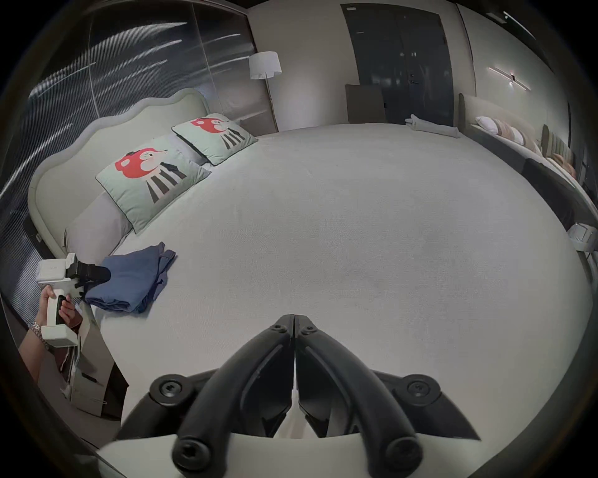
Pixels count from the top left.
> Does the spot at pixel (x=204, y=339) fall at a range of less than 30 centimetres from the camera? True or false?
True.
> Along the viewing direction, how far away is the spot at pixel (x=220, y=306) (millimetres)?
About 217 millimetres from the camera.
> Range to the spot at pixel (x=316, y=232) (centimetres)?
28.1 centimetres, roughly.
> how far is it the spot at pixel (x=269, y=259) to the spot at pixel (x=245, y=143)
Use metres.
Somewhere around 0.990 metres.
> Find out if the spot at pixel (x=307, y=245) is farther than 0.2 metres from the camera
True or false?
True.
